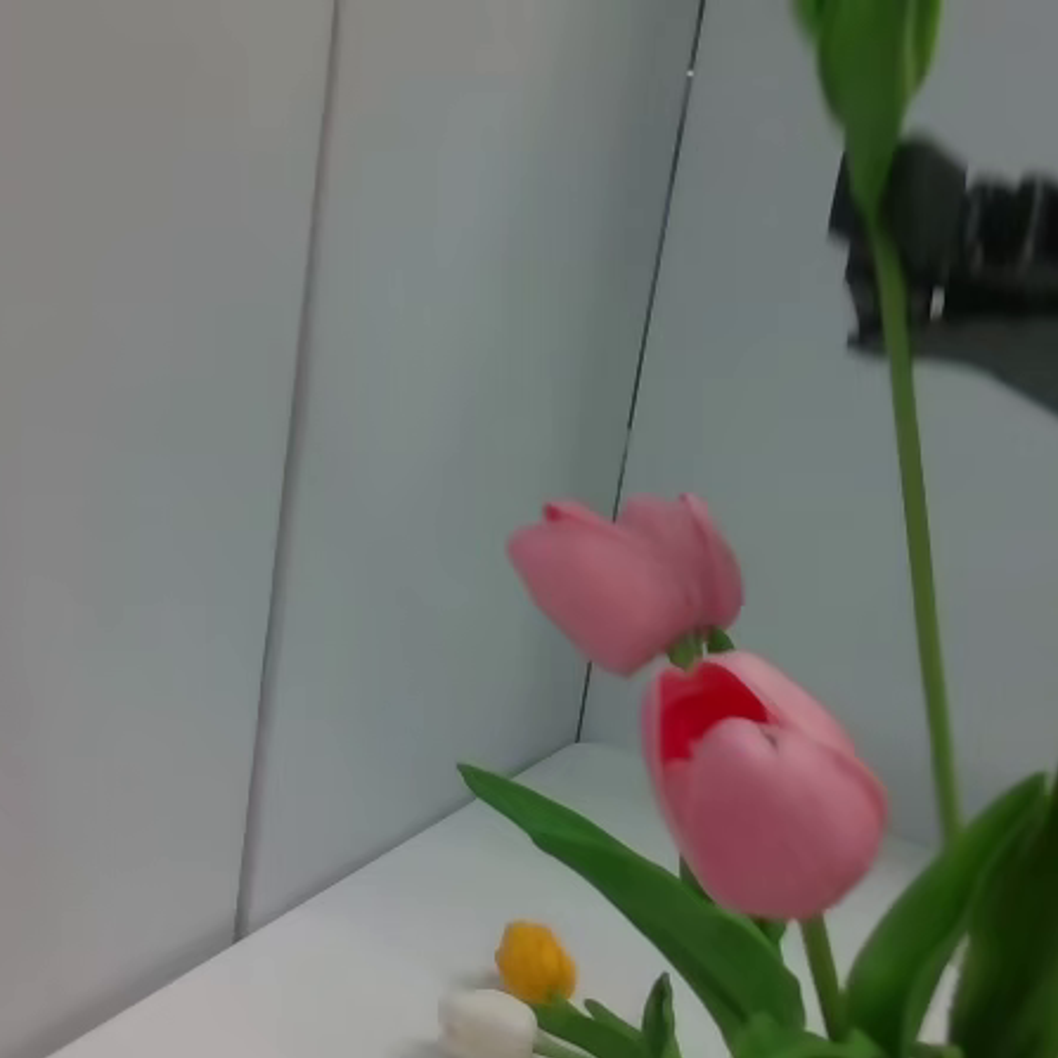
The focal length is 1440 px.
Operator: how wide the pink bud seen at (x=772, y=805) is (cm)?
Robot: roughly 3.1 centimeters
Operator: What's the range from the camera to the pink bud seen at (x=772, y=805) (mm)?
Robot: roughly 216 millimeters
